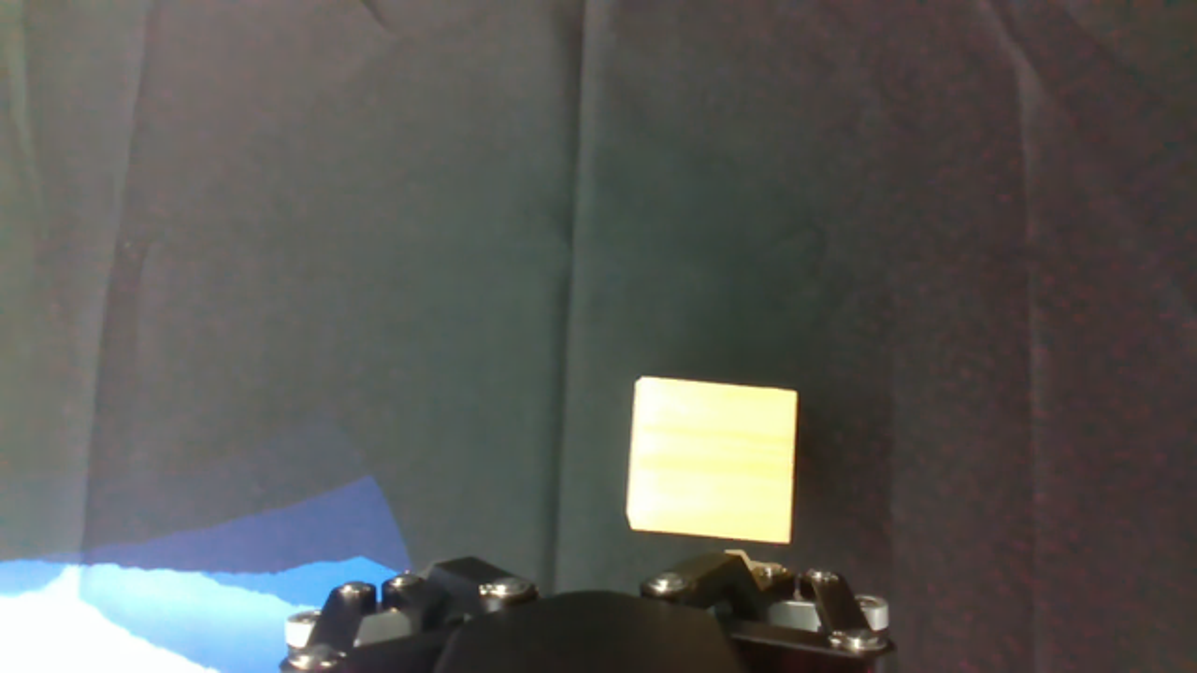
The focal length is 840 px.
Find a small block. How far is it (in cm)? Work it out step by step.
Pixel: (713, 429)
Opposite edges: (631, 453), (793, 467)
Apparent span = sqrt((793 - 631)**2 + (467 - 453)**2) = 163 px
Actual span ~ 6.3 cm
Depth = focal length * actual span / apparent span = 840 * 6.3 / 163 = 32.5 cm
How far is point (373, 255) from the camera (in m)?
0.395
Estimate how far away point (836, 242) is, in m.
0.396
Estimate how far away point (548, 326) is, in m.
0.391
